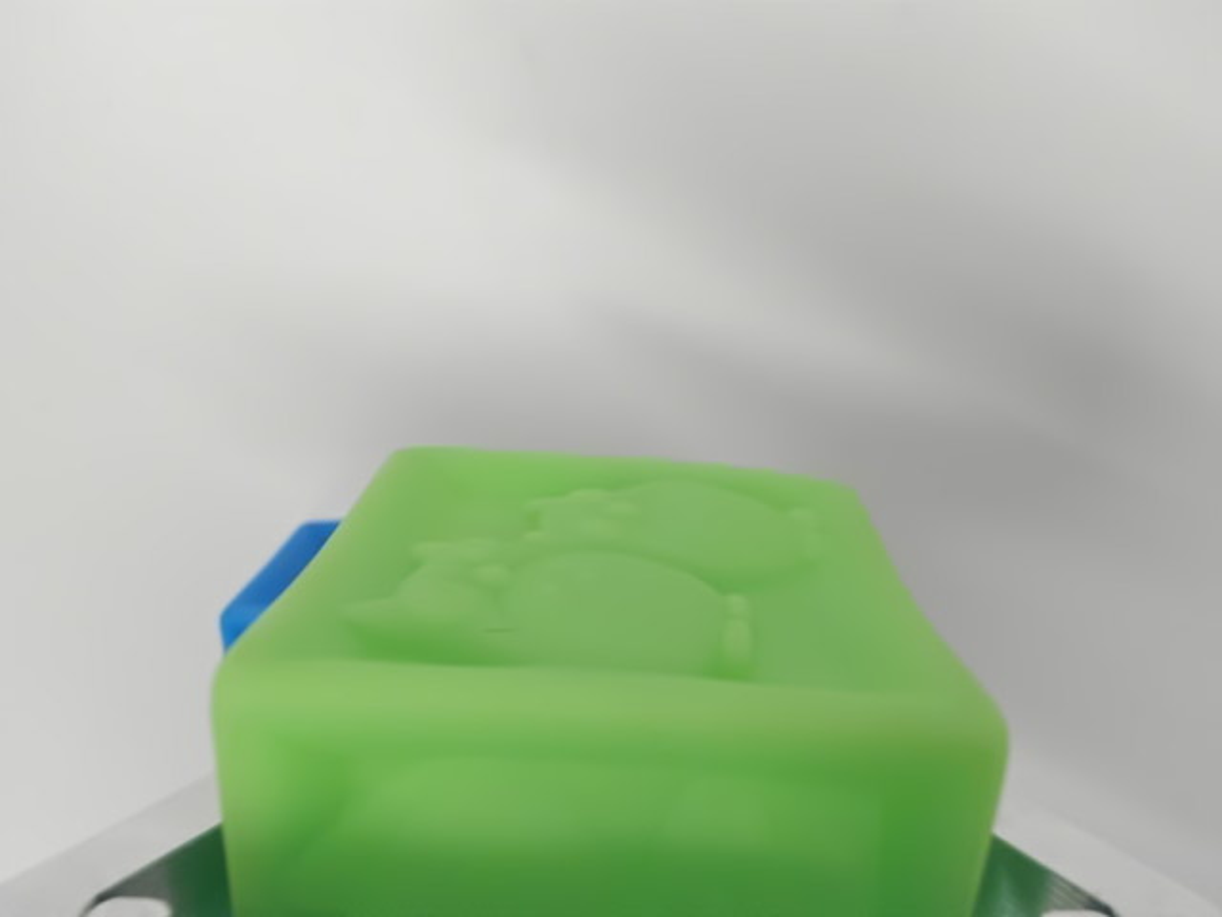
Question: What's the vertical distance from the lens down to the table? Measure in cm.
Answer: 23.2 cm

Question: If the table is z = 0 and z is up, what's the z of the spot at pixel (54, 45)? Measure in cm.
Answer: 0.0 cm

